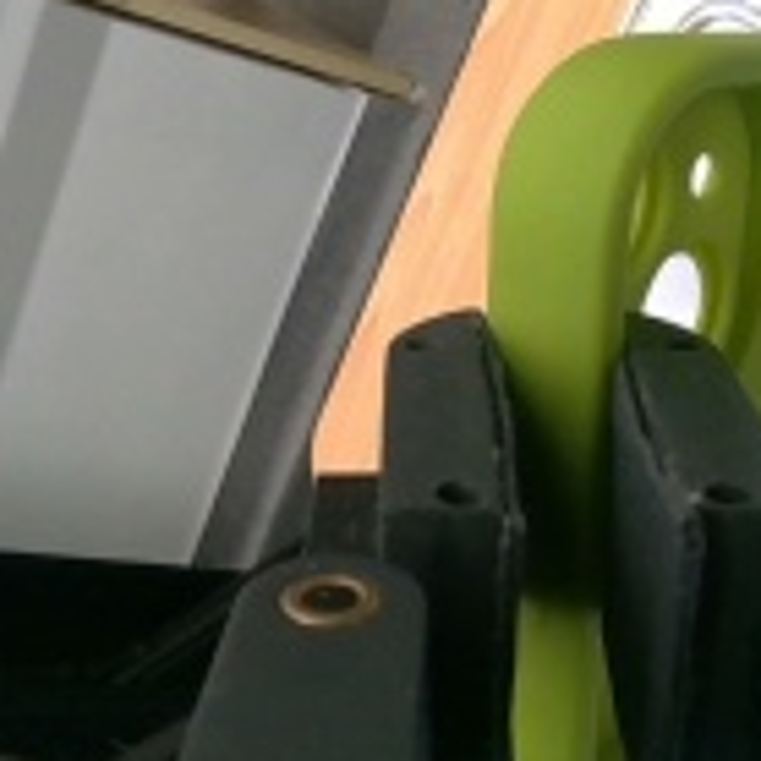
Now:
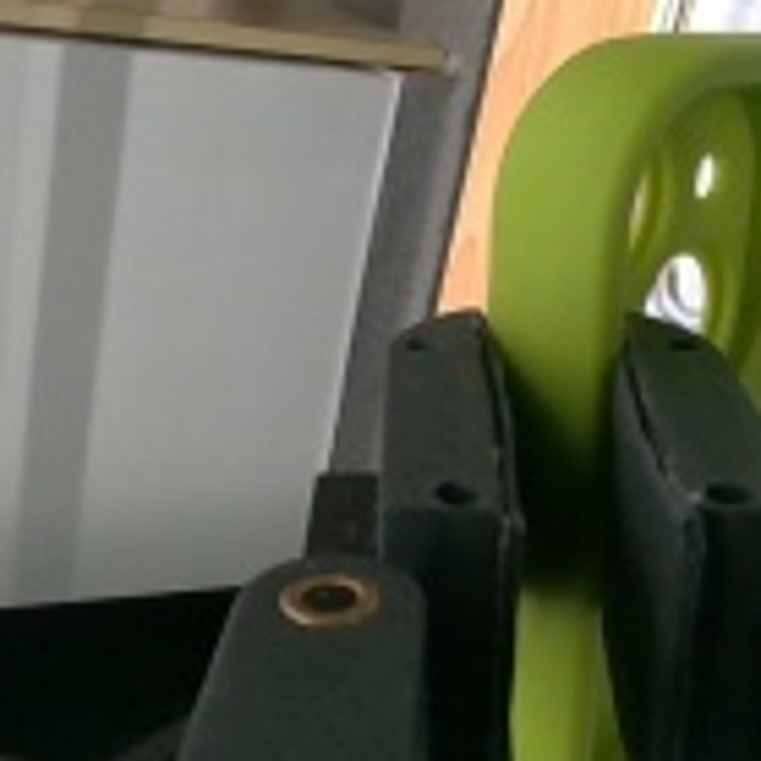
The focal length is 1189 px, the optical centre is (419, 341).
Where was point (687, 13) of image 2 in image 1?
out of view
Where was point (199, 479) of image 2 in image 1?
[98, 453]
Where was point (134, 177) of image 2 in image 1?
[89, 143]
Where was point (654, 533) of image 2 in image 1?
on the gripper
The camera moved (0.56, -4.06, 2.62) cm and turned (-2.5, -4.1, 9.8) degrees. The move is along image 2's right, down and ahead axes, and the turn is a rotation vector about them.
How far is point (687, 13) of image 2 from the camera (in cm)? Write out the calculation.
In image 1: out of view, so can't triangulate
Depth ≈ 30.0 cm
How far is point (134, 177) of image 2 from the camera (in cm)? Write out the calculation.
In image 1: (89, 143)
Lens distortion: small
Corrected for the turn = (89, 143) rotated by (2.5, 4.1, -9.8) degrees = (144, 145)
Disparity in y = 145 - 177 = -32 px
Pixels from centre = 145 - 341 = -196 px
Depth = (focal length * move down - pixels from centre * move ahead) / disparity = (1189 * (-4.06) - (-196) * 2.62) / (-32) = (-4827.34 - (-513.52)) / (-32) = -4313.82 / (-32) = 134.8 cm
